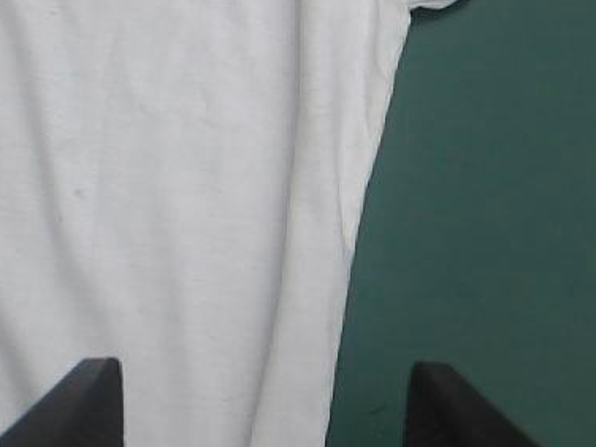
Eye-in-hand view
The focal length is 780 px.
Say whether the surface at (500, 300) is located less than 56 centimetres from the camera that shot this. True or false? True.
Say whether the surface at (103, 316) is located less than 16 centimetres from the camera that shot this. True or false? False.
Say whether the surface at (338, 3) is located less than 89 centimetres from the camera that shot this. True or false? True.
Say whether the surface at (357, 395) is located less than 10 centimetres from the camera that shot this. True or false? False.
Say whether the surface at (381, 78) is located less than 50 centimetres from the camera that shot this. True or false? True.
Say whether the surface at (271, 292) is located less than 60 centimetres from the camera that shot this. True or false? True.
